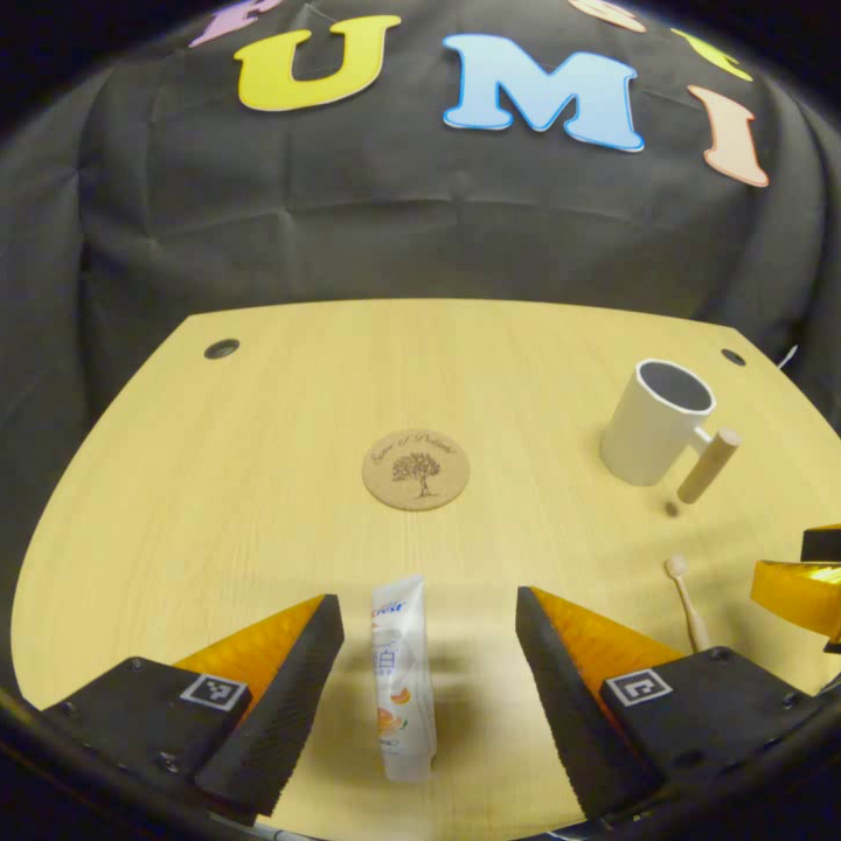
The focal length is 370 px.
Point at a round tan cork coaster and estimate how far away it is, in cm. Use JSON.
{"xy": [414, 471], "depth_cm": 36.6}
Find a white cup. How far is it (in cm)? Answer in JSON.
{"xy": [664, 410], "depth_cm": 28.3}
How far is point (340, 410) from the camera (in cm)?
43.8
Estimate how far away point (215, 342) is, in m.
0.57
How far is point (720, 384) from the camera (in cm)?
51.9
